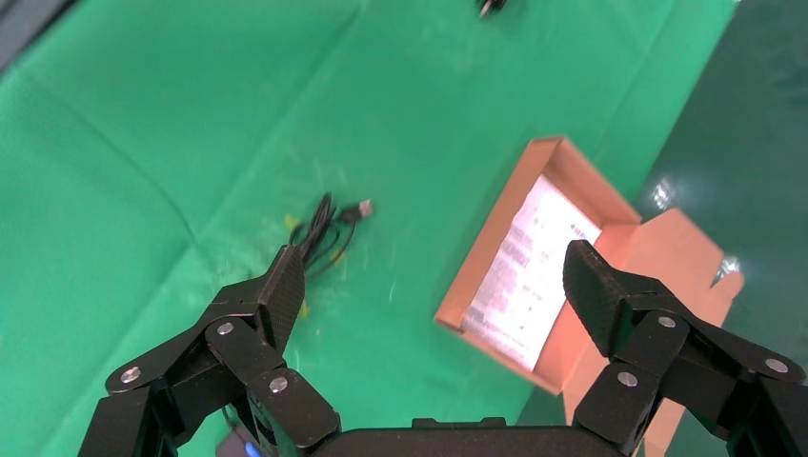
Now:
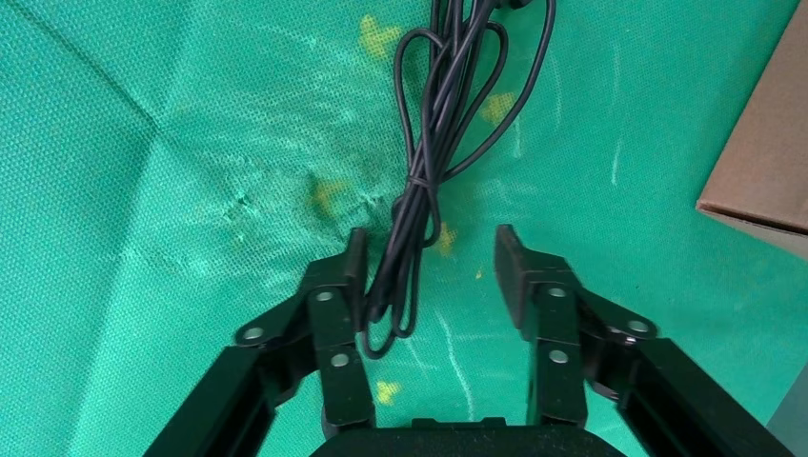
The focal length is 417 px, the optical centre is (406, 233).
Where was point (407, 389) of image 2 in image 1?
hidden
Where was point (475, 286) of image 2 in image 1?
[316, 337]
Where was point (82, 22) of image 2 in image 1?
[183, 200]
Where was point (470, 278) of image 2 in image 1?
[313, 332]
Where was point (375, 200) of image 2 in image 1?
hidden
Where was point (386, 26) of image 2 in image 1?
[295, 219]
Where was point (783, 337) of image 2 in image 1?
[493, 407]
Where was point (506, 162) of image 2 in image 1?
[337, 281]
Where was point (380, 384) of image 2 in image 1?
hidden
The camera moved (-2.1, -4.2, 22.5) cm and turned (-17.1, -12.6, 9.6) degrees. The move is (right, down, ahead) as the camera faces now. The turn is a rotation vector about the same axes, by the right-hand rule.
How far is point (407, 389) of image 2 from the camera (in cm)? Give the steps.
Match in image 1: hidden, so can't triangulate
Estimated depth ~ 20.0 cm
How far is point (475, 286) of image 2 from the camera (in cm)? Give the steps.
Match in image 1: (316, 337)
Lens distortion: small
Without the rotation = (316, 337) rotated by (17.1, 12.6, -9.6) degrees = (418, 215)
Disparity in y = 215 - 286 = -71 px
Pixels from centre = 215 - 233 = -18 px
Depth = (focal length * move down - pixels from centre * move ahead) / disparity = (417 * (-4.2) - (-18) * 22.5) / (-71) = (-1751.4 - (-405)) / (-71) = -1346.4 / (-71) = 19.0 cm
